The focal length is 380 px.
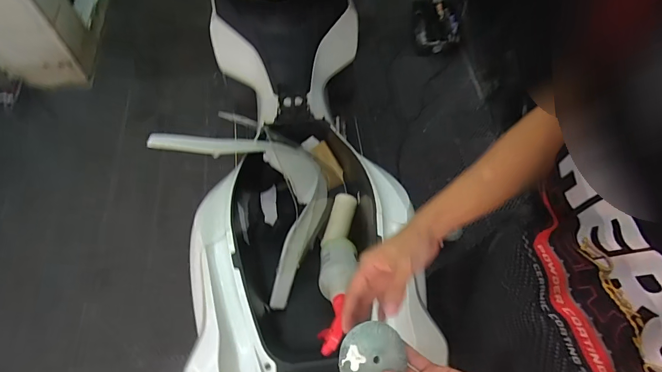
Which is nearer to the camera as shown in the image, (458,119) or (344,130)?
(344,130)

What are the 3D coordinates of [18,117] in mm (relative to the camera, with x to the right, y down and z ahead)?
(-1336, -293, 1630)

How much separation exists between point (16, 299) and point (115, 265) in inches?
13.69

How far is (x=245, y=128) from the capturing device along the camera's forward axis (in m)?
1.007

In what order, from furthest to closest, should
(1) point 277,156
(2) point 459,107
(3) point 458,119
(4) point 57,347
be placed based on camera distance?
(2) point 459,107 > (3) point 458,119 > (4) point 57,347 > (1) point 277,156

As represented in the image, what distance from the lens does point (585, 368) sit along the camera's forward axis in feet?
1.090

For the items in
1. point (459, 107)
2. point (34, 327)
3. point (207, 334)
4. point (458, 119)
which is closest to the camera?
point (207, 334)

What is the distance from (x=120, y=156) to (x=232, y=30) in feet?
2.536

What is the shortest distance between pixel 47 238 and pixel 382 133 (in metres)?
1.512

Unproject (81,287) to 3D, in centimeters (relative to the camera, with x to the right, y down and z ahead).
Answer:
(-100.1, 40.6, 153.3)

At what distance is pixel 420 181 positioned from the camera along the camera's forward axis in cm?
169.6

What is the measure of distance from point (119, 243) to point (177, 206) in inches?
12.96

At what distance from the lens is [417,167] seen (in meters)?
1.722

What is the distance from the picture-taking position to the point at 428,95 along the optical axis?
6.393 feet

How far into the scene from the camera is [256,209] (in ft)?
3.529

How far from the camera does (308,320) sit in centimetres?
86.1

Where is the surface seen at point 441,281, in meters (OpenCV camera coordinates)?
(0.196, 0.169, 0.678)

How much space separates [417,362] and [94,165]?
1.552 m

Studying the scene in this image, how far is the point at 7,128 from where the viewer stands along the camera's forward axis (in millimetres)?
1597

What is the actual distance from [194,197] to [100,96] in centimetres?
89.9

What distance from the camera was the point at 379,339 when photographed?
0.429m

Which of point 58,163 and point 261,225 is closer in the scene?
point 261,225
